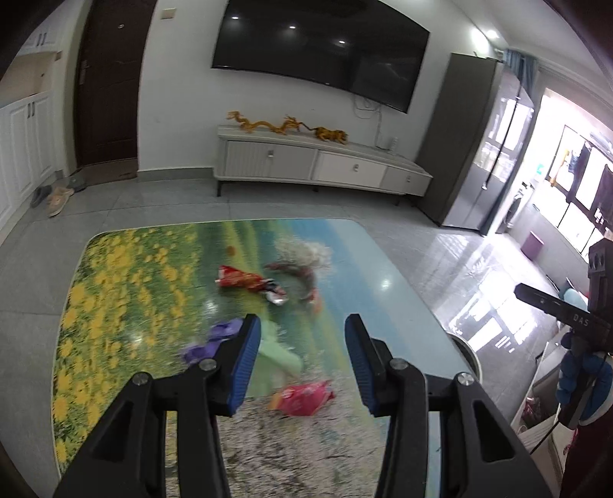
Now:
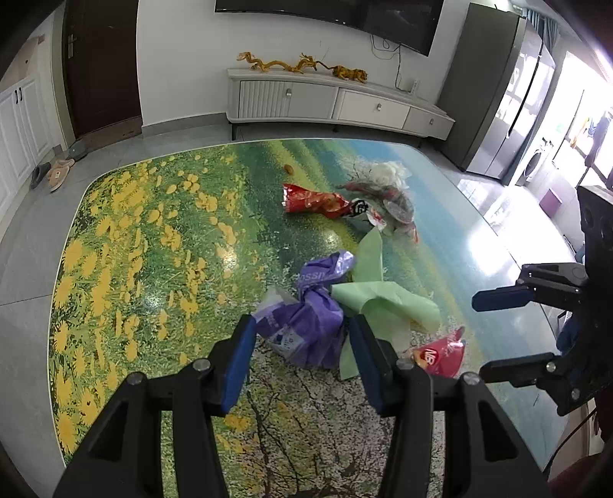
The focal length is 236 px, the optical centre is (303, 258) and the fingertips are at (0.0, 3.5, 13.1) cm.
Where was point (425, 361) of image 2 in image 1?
[281, 397]
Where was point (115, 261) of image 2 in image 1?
[107, 305]
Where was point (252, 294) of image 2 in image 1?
[189, 339]
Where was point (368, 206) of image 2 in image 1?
[276, 285]
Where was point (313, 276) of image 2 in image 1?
[214, 332]
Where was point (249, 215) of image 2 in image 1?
[196, 286]
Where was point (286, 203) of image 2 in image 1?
[220, 280]
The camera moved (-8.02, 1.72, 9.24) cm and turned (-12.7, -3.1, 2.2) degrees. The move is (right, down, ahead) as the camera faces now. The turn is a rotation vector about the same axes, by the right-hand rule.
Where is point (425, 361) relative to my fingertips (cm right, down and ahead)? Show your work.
Same point in image 1: (281, 397)
Lens distortion: too large to triangulate
Depth by eye ≈ 12.3 cm
Right of the camera ≈ 7.6 cm
Down from the camera ≈ 6.4 cm
From the fingertips = (right, down, depth) - fingertips = (7.6, 6.4, 12.3) - (0.0, 3.5, 13.1) = (7.6, 2.9, -0.8) cm
Between the fingers? no
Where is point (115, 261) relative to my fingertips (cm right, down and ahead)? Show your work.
Same point in image 1: (107, 305)
Lens distortion: too large to triangulate
Depth by eye ≈ 16.3 cm
Right of the camera ≈ -17.0 cm
Down from the camera ≈ 0.3 cm
From the fingertips = (right, down, depth) - fingertips = (-17.0, 0.3, 16.3) - (0.0, 3.5, 13.1) = (-17.0, -3.2, 3.2) cm
Between the fingers? no
